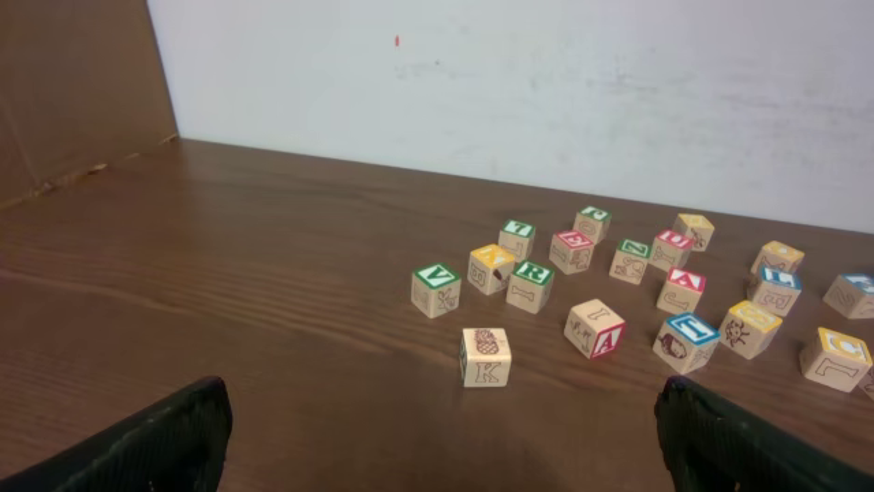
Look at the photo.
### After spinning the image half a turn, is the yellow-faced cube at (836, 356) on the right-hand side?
No.

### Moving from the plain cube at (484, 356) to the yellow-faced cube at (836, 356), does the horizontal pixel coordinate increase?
Yes.

